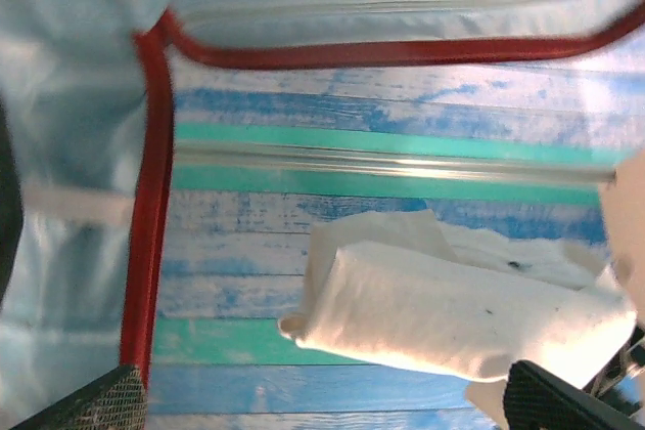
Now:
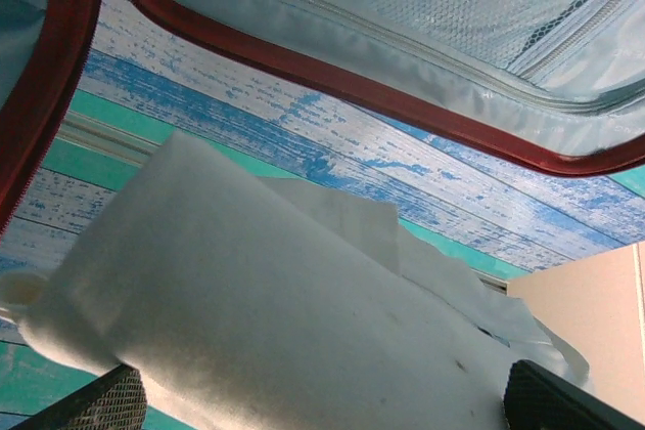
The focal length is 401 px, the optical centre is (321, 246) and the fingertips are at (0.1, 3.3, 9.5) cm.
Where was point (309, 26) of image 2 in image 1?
[307, 25]
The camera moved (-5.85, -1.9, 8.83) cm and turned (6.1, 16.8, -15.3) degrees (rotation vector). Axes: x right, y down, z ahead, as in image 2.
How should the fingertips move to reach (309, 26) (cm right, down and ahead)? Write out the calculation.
Match in image 1: (307, 25)
Lens distortion: small
Without the rotation = (307, 25) rotated by (-6.1, -16.8, 15.3) degrees = (244, 60)
Parallax in x = 244 - 309 = -65 px
Pixels from centre = 244 - 321 = -77 px
Depth = (focal length * move right - pixels from centre * move ahead) / parallax = (401 * (-5.85) - (-77) * 8.83) / (-65) = (-2345.85 - (-679.91)) / (-65) = -1665.94 / (-65) = 25.6 cm
Right of the camera = (x - centre x) * depth / focal length = (309 - 321) * 25.6 / 401 = -0.8 cm
Down from the camera = (y - centre y) * depth / focal length = (26 - 246) * 25.6 / 401 = -14.0 cm
Offset = (right, down, depth) - fingertips = (-0.8, -14.0, 25.6) - (0.1, 3.3, 9.5) = (-0.9, -17.3, 16.1) cm
Between the fingers? no
